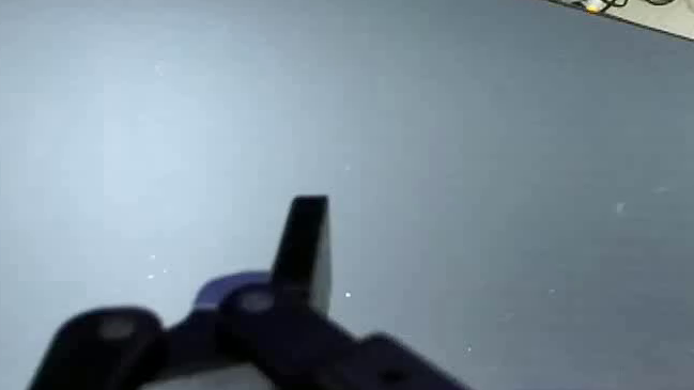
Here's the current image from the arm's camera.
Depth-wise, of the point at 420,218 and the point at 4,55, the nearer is the point at 4,55.
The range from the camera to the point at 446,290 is 52.0 cm.
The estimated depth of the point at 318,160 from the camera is 46.4 cm.
